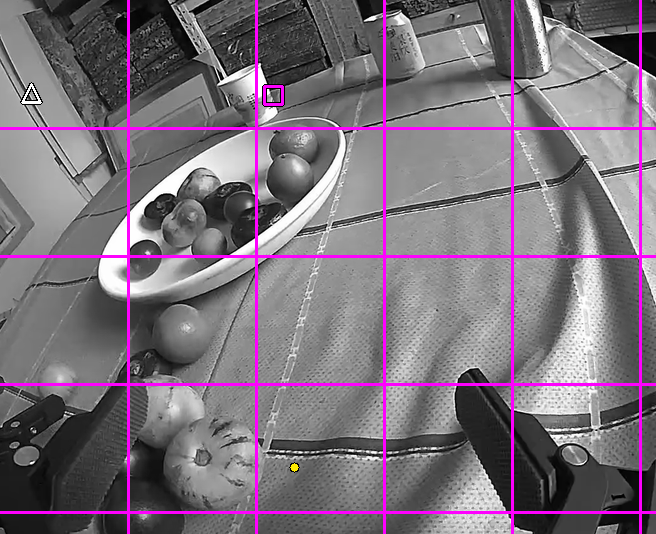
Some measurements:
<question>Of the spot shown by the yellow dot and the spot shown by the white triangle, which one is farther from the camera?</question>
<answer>Comparing how far the spot shown by the white triangle and the spot shown by the yellow dot are from the camera, the farther is the spot shown by the white triangle.</answer>
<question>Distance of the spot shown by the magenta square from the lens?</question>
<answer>Seen from the camera, the spot shown by the magenta square lies at a depth of 24.3 inches.</answer>
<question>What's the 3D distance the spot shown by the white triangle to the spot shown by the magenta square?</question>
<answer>Between the spot shown by the white triangle and the spot shown by the magenta square, the distance is 51.3 inches.</answer>
